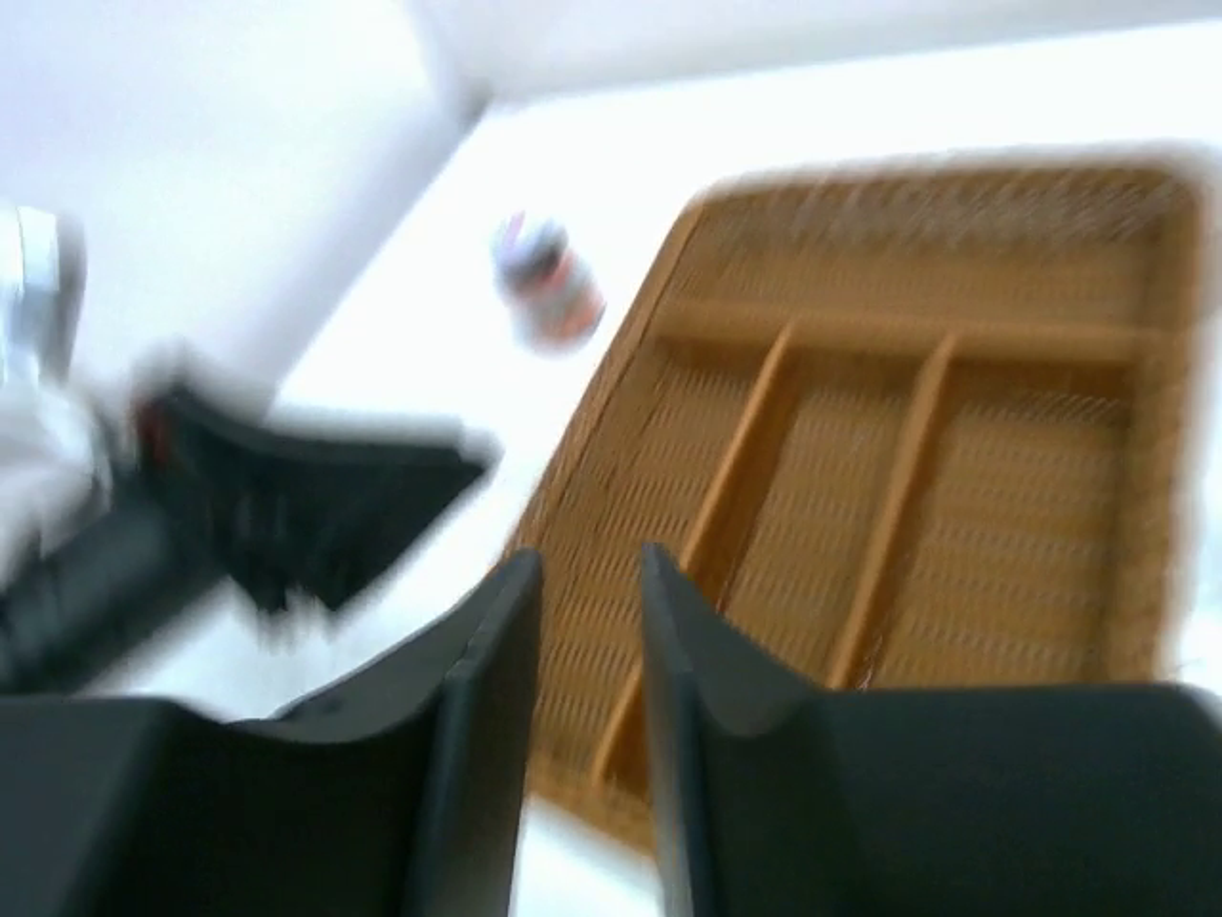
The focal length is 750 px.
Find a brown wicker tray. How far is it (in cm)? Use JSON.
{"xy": [884, 396], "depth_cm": 41.1}
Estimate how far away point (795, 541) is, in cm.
40.3
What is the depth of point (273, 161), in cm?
76.3
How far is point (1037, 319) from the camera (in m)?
0.411
